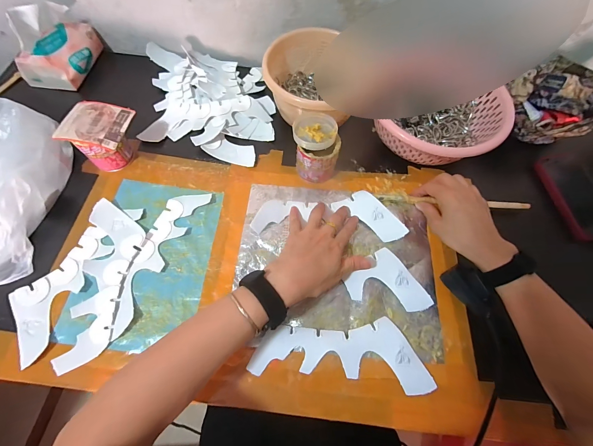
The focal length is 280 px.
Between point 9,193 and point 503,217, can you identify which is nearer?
point 9,193

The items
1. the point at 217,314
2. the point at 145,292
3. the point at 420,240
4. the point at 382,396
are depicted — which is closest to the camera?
the point at 217,314

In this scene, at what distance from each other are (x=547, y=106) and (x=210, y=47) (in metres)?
0.611

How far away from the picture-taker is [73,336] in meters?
0.356

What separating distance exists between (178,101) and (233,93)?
0.334 feet

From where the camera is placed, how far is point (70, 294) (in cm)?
37.4

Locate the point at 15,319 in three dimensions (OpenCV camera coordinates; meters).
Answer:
(-0.365, 0.125, 0.359)

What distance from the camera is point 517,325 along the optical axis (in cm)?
34.6

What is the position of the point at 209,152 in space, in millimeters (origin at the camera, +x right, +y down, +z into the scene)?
(-150, -122, 476)

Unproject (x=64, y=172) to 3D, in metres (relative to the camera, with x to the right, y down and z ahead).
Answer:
(-0.371, -0.081, 0.440)

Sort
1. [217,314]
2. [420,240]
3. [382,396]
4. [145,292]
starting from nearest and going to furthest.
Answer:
1. [217,314]
2. [382,396]
3. [145,292]
4. [420,240]

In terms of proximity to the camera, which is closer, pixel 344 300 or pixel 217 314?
pixel 217 314

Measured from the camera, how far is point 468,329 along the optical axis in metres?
0.378

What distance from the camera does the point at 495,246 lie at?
0.348m

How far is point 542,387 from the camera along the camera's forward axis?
0.334 meters

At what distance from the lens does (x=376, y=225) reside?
16.65 inches

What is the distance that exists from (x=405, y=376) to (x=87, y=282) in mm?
442

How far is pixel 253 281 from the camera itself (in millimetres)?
294

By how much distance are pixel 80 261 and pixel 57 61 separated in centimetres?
38.3

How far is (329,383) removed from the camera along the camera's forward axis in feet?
1.136

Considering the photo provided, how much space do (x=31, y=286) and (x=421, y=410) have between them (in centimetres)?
53.0

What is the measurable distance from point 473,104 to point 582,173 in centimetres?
21.7

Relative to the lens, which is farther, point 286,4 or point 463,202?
point 286,4
